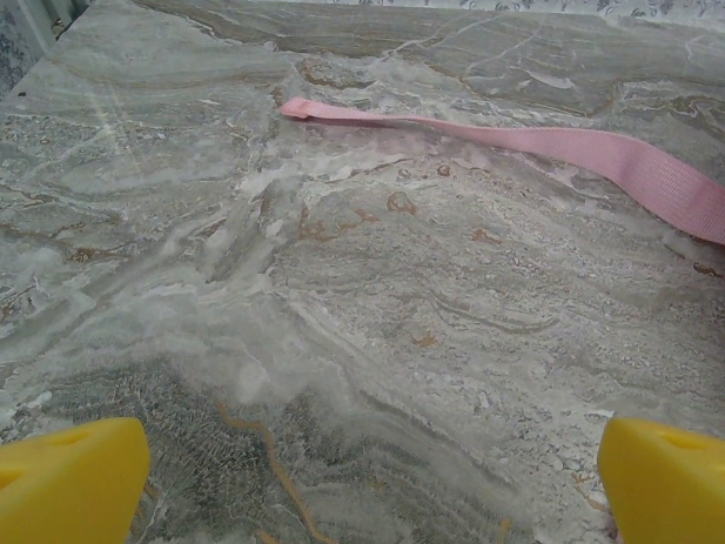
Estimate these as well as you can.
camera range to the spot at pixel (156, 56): 12.1 inches
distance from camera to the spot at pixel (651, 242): 8.3 inches
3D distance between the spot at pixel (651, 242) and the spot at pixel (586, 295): 2.0 inches
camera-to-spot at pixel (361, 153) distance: 9.7 inches
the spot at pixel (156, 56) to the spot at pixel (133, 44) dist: 1.1 inches
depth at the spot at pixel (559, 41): 12.9 inches
